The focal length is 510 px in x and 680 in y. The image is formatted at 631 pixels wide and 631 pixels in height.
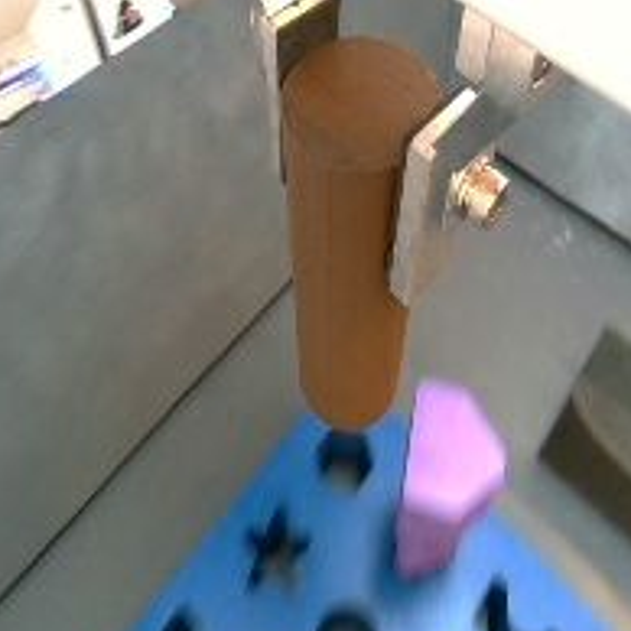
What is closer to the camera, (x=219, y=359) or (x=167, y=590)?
(x=167, y=590)

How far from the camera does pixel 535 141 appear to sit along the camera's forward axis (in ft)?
1.860

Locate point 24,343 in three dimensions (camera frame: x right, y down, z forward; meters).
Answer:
(-0.217, 0.015, 0.380)

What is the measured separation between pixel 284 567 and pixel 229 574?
5.5 centimetres

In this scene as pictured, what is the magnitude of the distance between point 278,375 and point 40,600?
224mm

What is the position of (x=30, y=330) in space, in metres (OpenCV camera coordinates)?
(-0.213, 0.008, 0.382)

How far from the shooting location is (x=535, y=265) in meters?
0.519

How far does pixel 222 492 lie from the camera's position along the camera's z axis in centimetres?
41.3

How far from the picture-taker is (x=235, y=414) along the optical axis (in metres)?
0.446

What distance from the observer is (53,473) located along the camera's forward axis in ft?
1.291

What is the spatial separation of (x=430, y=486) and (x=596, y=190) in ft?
1.337

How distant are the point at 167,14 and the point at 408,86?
0.530 meters

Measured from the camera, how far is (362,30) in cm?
55.4

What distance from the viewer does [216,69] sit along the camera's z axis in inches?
17.96

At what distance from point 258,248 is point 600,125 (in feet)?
1.224

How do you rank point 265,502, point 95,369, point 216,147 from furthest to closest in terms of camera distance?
point 216,147 → point 95,369 → point 265,502

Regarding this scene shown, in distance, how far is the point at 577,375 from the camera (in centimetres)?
45.8

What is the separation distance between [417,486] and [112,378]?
0.890 ft

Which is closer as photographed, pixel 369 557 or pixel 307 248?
pixel 307 248

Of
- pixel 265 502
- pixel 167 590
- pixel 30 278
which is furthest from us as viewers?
pixel 30 278

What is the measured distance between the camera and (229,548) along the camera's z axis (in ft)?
1.125

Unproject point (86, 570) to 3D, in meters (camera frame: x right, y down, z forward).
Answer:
(-0.174, 0.145, 0.386)

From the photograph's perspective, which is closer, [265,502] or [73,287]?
[265,502]
